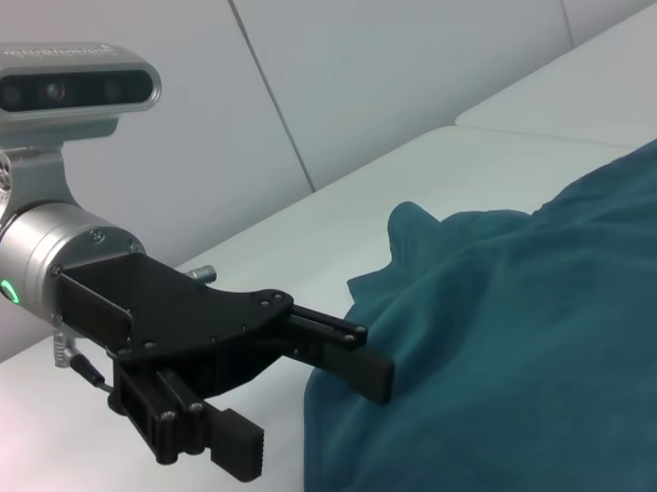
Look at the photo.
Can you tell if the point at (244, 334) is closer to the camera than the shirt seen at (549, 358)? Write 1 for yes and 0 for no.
1

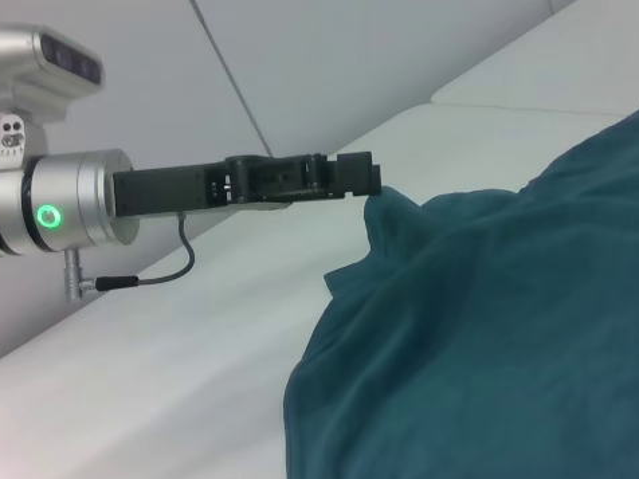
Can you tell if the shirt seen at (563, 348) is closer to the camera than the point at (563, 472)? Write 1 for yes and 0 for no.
0

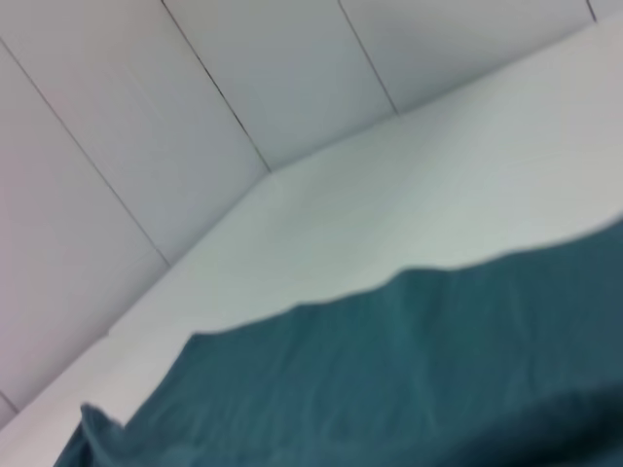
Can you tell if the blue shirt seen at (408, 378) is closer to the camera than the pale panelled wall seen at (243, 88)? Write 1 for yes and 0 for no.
1

